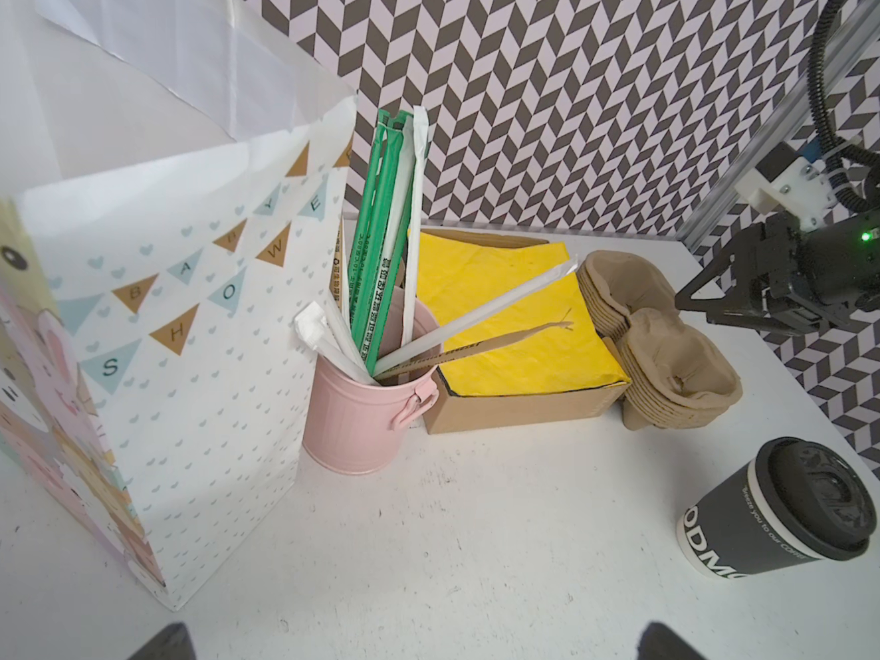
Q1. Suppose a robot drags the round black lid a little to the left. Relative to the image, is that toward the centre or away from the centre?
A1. toward the centre

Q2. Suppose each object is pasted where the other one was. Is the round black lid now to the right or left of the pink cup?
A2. left

